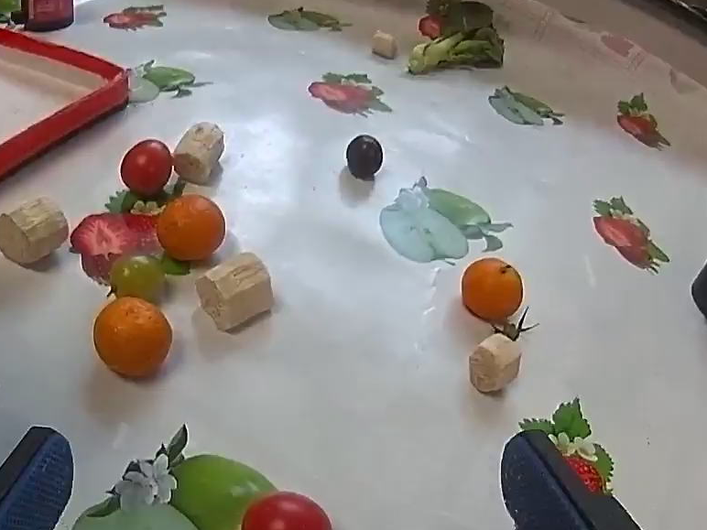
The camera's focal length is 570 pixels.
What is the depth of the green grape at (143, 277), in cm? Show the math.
Physical span ~ 2.7 cm
Opposite edges: (109, 272), (164, 280)
Span in the image = sqrt((164 - 109)**2 + (280 - 272)**2) = 56 px
Depth = focal length * physical span / span in the image = 570 * 2.7 / 56 = 27.5 cm
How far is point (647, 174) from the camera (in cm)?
47.4
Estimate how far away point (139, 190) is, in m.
0.332
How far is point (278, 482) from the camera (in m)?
0.220
